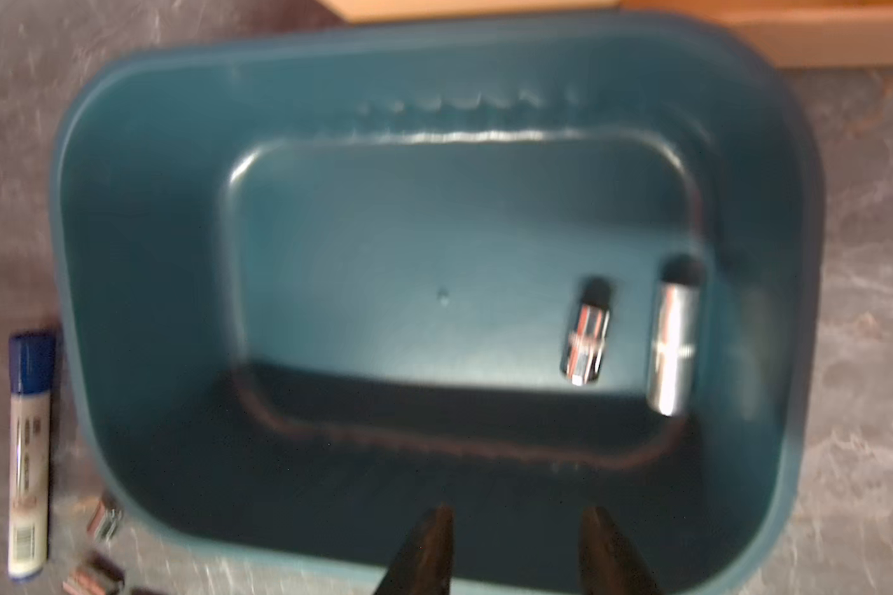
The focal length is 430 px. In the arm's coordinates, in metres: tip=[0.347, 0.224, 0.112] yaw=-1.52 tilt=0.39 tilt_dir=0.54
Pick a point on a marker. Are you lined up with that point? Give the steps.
Marker: pixel (31, 349)
Where the gripper would land: (554, 384)
Gap right in the image ≈ -0.282 m
Gap up in the image ≈ 0.002 m
Image right, in the arm's axes = (cos(yaw), sin(yaw)) = (cos(-1.52), sin(-1.52)) = (0.051, -0.999)
Image up, in the arm's axes = (-sin(yaw), cos(yaw)) = (0.999, 0.051)
Move = gap right * image right + gap up * image up = -0.282 * (0.051, -0.999) + 0.002 * (0.999, 0.051) = (-0.012, 0.282) m
Target = tip + move = (0.347, 0.224) + (-0.012, 0.282) = (0.335, 0.506) m
Length of the move = sqrt((-0.012)^2 + 0.282^2) = 0.282 m
Lined up (within 0.02 m)? 0.282 >= 0.02, so no
